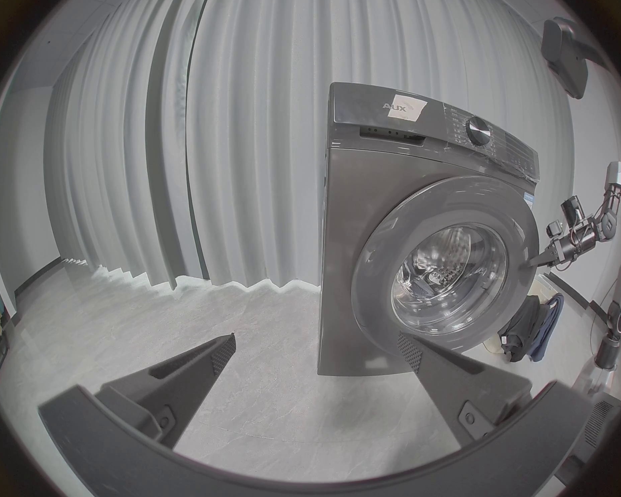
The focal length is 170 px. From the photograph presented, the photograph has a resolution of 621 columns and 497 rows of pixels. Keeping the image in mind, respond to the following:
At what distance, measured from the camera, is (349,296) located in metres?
0.39

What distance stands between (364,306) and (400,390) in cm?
46.7

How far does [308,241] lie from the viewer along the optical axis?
37.47 inches

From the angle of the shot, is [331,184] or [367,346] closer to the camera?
[331,184]

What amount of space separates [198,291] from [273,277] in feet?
1.72

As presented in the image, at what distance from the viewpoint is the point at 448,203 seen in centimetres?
27.0

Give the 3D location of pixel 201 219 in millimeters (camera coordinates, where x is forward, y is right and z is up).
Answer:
(880, -611, 162)

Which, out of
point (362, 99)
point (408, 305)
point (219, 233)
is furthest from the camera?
point (219, 233)

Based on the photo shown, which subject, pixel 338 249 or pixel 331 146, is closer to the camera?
pixel 331 146

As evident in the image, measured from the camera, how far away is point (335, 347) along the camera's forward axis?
1.562 ft

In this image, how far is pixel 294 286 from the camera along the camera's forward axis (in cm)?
111.2

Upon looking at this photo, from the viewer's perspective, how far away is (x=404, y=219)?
28.7cm

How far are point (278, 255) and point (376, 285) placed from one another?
2.342 ft

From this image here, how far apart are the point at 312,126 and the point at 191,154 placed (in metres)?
0.62

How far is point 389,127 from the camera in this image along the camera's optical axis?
23.9 centimetres

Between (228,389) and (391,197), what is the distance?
2.575 ft

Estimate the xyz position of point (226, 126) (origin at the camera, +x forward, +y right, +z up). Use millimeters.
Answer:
(689, -412, 591)

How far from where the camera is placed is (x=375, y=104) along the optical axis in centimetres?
23.1

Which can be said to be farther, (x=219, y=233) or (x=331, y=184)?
(x=219, y=233)

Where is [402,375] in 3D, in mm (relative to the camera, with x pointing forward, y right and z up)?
(541, 362, -501)

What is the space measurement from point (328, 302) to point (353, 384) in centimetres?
41.2

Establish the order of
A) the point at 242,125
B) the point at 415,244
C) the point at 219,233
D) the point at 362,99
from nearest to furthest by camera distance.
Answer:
the point at 362,99 → the point at 415,244 → the point at 242,125 → the point at 219,233

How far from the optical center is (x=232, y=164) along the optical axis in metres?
0.77
